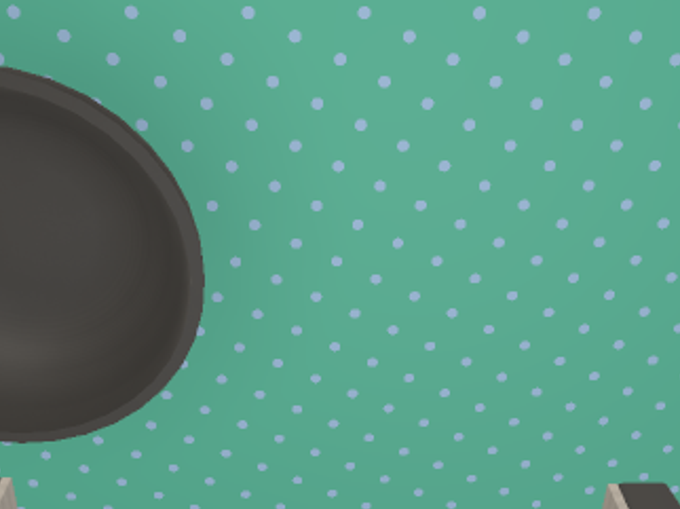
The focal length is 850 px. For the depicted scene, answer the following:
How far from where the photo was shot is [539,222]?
21.2 centimetres

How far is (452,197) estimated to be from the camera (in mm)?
208

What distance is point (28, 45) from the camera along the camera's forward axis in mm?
187

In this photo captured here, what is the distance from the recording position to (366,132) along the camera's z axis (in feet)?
0.65

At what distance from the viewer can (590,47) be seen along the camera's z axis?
19.3cm

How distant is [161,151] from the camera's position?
0.20m
